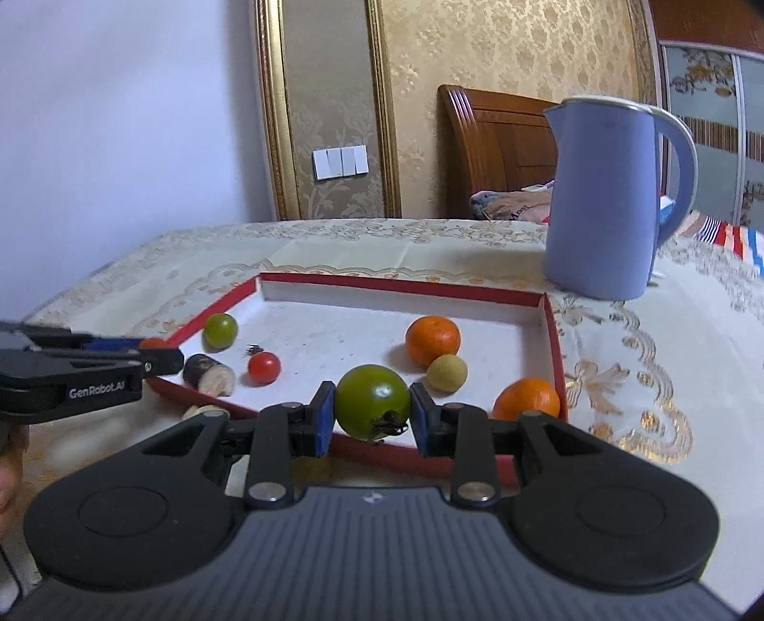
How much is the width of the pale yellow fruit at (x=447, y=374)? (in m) The pale yellow fruit at (x=447, y=374) measures 0.028 m across.
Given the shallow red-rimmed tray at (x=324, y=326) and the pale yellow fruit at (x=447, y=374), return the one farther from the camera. Of the shallow red-rimmed tray at (x=324, y=326) and the pale yellow fruit at (x=447, y=374), the camera is farther from the shallow red-rimmed tray.
